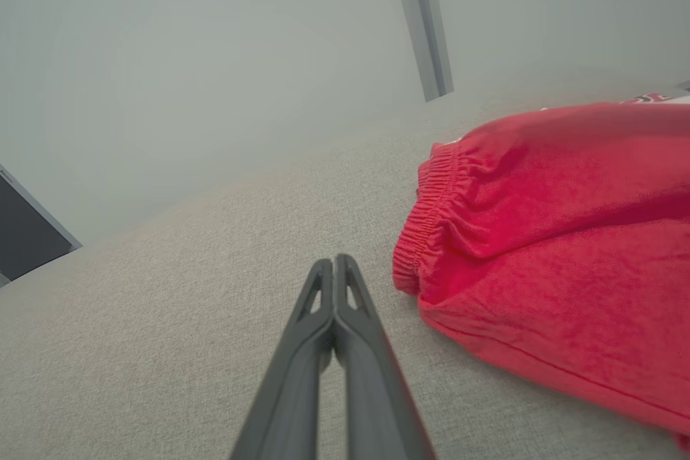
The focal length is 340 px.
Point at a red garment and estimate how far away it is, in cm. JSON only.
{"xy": [589, 258], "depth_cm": 15.6}
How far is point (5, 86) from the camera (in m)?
0.663
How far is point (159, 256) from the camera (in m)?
0.387
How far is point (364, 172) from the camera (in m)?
0.353
